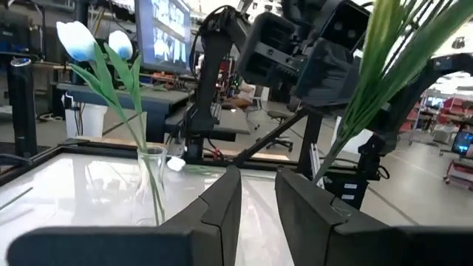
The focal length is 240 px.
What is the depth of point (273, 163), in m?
0.813
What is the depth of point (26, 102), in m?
1.960
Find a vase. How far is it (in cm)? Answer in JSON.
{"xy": [146, 207], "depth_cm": 47.6}
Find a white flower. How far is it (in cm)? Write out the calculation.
Location: (76, 38)
Opposite edges: (76, 21), (76, 59)
Apparent size = 59 - 21 = 38 px
Actual size: about 4.5 cm
Distance = focal length * actual size / apparent size = 240 * 4.5 / 38 = 28.4 cm
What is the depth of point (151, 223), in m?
0.430
